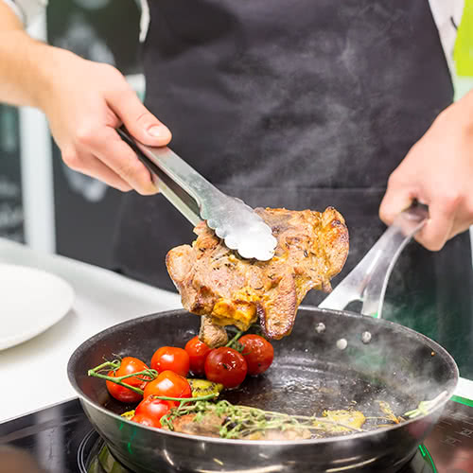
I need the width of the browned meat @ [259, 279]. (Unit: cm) 9.6 cm
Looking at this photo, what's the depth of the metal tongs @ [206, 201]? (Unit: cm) 71.5 cm
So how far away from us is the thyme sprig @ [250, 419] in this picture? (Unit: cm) 63.9 cm
